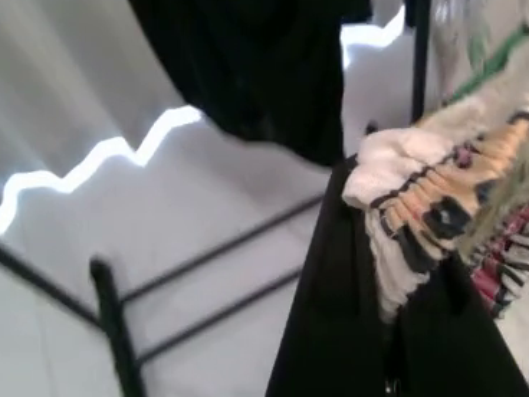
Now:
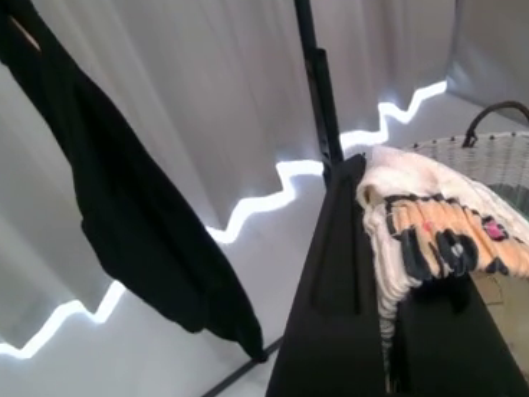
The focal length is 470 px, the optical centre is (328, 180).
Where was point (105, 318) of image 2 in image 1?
[146, 161]
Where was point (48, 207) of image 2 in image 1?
[94, 33]
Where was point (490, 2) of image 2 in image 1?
out of view
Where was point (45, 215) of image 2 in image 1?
[91, 41]
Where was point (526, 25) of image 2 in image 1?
out of view
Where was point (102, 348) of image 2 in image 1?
[141, 190]
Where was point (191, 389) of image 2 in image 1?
[228, 237]
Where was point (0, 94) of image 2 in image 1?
out of view
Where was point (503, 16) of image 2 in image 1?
out of view
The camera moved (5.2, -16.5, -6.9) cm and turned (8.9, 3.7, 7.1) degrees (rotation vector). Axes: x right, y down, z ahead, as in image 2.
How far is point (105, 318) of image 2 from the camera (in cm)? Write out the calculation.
In image 1: (146, 161)
Lens distortion: small
With the camera's turn undone = (146, 161) rotated by (-8.9, -3.7, -7.1) degrees = (112, 260)
Disparity in y = 260 - 318 = -58 px
Pixels from centre = 260 - 180 = 80 px
Depth = (focal length × move down - pixels from centre × move ahead) / disparity = (470 × (-16.5) - 80 × (-6.9)) / (-58) = (-7755 - (-552)) / (-58) = -7203 / (-58) = 124.2 cm
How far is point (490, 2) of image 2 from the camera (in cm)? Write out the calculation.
In image 1: out of view, so can't triangulate
Estimated depth ≈ 151.0 cm
